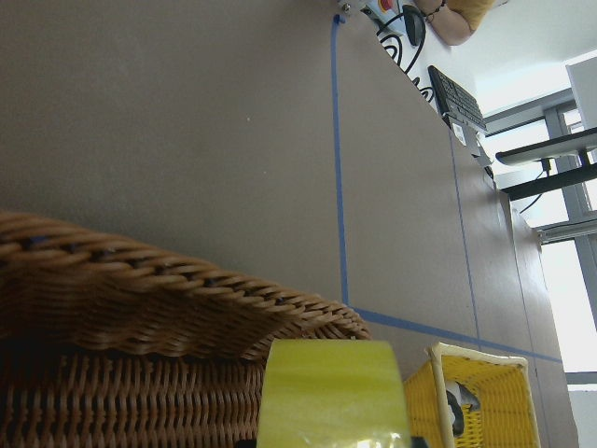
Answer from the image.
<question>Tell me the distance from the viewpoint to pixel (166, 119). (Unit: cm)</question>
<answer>27.8 cm</answer>
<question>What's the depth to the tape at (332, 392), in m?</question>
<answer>0.134 m</answer>
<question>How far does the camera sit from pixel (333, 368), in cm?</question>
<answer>14.4 cm</answer>
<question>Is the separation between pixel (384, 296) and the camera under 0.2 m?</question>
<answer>No</answer>
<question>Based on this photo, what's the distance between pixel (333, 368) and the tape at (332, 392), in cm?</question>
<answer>1.1 cm</answer>
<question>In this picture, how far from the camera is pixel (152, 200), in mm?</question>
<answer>256 mm</answer>
